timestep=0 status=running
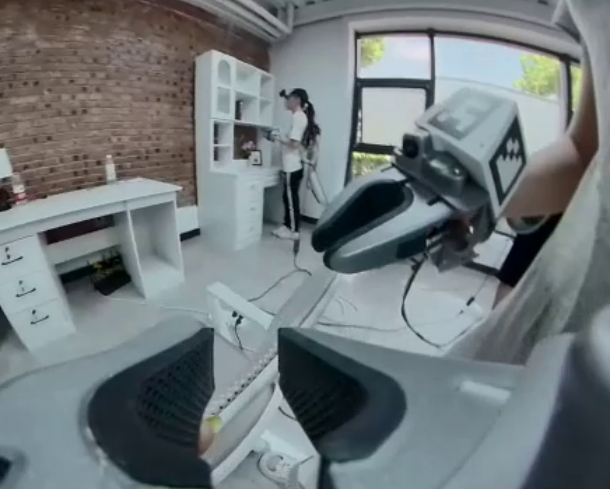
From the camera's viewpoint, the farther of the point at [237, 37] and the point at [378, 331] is the point at [237, 37].
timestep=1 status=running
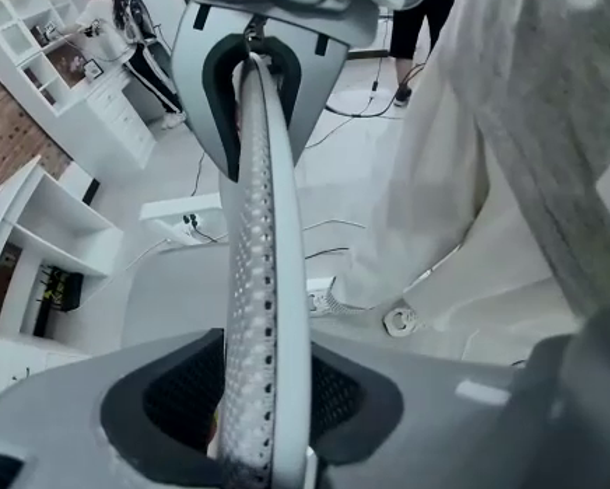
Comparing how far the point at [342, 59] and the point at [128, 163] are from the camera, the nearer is the point at [342, 59].
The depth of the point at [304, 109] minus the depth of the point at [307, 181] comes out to -3 ft.
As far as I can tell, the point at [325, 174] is 4 ft from the camera.
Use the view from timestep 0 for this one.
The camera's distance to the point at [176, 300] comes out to 4 ft.
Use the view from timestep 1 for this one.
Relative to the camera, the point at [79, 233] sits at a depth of 3 ft.
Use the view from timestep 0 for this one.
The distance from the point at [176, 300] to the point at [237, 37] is 9 ft.
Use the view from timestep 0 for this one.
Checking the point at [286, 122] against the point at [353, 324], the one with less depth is the point at [353, 324].
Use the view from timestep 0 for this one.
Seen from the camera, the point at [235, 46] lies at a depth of 6 ft.
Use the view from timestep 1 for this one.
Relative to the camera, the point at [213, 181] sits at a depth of 4 ft.
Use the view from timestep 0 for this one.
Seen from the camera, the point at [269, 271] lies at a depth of 6 ft.
